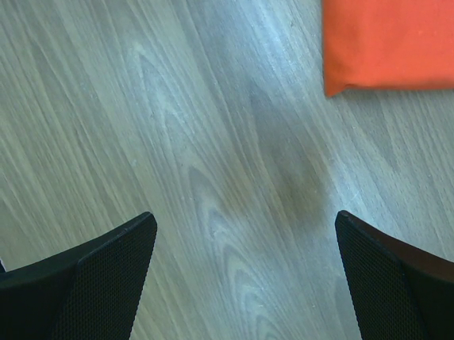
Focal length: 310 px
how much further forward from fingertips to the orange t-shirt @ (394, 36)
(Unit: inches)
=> 5 inches.
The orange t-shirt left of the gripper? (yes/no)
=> No.
